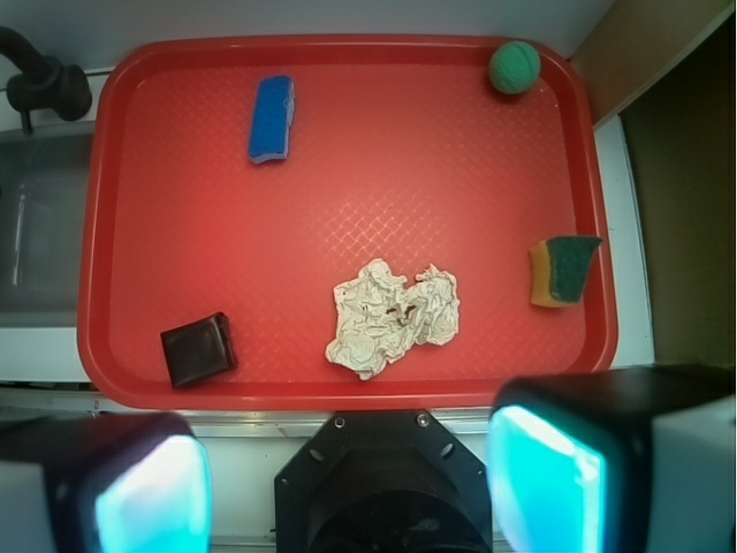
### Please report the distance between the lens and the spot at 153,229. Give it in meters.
0.283

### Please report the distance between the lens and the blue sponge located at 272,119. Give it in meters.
0.287

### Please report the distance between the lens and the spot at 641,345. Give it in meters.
0.283

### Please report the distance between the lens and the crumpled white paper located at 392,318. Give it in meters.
0.260

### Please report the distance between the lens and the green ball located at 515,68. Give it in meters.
0.282

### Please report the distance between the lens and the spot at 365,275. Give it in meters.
0.270

